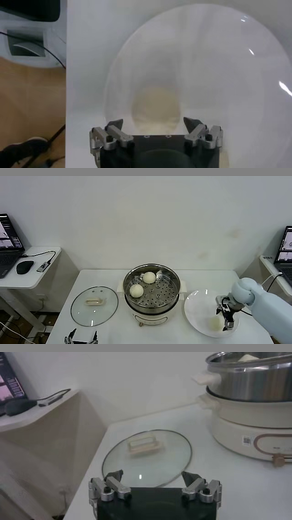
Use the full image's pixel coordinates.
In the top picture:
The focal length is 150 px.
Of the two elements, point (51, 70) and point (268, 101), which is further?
point (51, 70)

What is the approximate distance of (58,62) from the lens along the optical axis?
2.473ft

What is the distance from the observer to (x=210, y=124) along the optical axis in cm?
26.4

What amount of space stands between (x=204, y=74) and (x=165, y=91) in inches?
2.86

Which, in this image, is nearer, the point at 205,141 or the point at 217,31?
the point at 205,141

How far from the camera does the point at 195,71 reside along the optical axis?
25.5 cm

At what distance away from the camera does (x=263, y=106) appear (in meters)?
0.263

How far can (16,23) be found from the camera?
0.698 meters

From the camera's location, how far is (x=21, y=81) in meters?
0.944

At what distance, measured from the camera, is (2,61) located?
929mm

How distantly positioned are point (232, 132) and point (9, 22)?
0.979 meters

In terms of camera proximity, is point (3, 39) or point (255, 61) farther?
point (3, 39)

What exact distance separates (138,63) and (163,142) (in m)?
0.135

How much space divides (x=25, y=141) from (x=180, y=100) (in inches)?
45.94

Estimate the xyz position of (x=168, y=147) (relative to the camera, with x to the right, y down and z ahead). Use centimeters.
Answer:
(2.1, 5.9, 14.7)

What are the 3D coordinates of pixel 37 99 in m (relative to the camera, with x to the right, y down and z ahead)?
(-0.705, 0.080, 0.956)

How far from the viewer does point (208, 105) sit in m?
0.261

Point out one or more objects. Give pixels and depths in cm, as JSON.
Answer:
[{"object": "bun", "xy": [156, 109], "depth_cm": 25.7}, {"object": "plate", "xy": [205, 55], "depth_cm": 25.2}]
